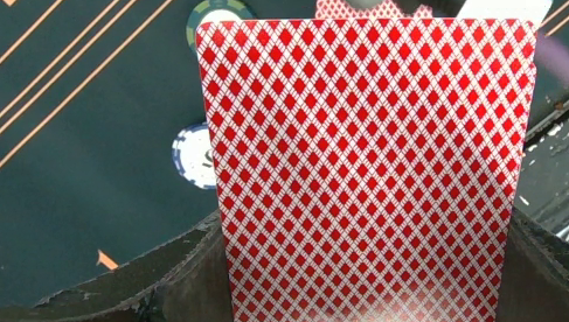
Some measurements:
Calculate the distance from the surface at 545,310 to the surface at 175,119.
A) 10.4 inches
B) 5.4 inches
C) 2.8 inches
D) 1.5 inches
A)
the camera and the surface at 175,119 less than 5.5 inches apart?
A) No
B) Yes
A)
Is the surface at 490,284 or the surface at 545,310 the nearer one?
A) the surface at 490,284
B) the surface at 545,310
B)
Compute the norm of the vector from the surface at 490,284 to the surface at 455,258.
0.5 inches
Find the real distance, not the image one, between the surface at 214,151 and the surface at 402,104.
A) 2.9 inches
B) 0.8 inches
C) 1.5 inches
C)
Estimate depth: the surface at 349,273.
A) 4.5 inches
B) 8.5 inches
A)
Are the camera and the surface at 214,151 separated by more than 5 inches?
A) Yes
B) No
B)
What is the distance between the camera and the surface at 455,258?
A) 4.3 inches
B) 2.9 inches
A)
